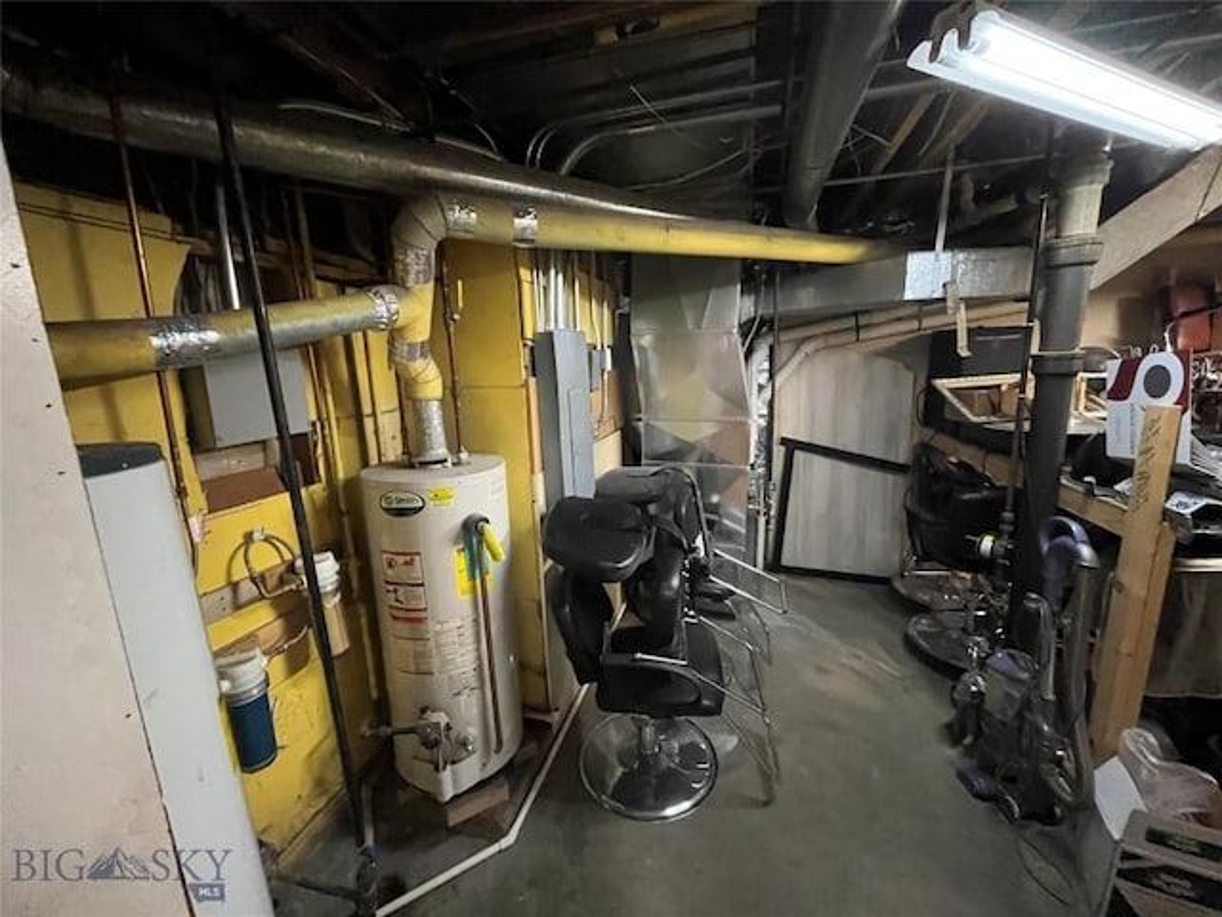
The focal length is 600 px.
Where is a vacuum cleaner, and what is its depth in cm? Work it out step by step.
Pixel: (1035, 692)
Opposite edges: (1012, 818), (1070, 520)
Apparent size = √((1070 - 1012)² + (818 - 520)²) = 304 px
Actual size ≈ 98.7 cm
Depth = focal length · actual size / apparent size = 600 · 98.7 / 304 = 194.8 cm
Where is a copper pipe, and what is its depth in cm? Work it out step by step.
Pixel: (487, 633)
Opposite edges: (478, 528), (499, 753)
Apparent size = √((499 - 478)² + (753 - 528)²) = 226 px
Actual size ≈ 74.7 cm
Depth = focal length · actual size / apparent size = 600 · 74.7 / 226 = 198.3 cm
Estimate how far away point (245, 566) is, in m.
1.718
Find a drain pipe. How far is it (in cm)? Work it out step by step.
Pixel: (1060, 352)
Opposite edges: (1018, 635), (1087, 157)
Apparent size = √((1087 - 1018)² + (635 - 157)²) = 483 px
Actual size ≈ 172.1 cm
Depth = focal length · actual size / apparent size = 600 · 172.1 / 483 = 213.8 cm
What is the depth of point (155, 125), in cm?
125.1
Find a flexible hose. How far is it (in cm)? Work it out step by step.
Pixel: (1077, 690)
Opposite edges: (1075, 809), (1079, 568)
Apparent size = √((1079 - 1075)² + (809 - 568)²) = 241 px
Actual size ≈ 74.8 cm
Depth = focal length · actual size / apparent size = 600 · 74.8 / 241 = 186.2 cm
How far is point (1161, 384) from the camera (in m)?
1.835
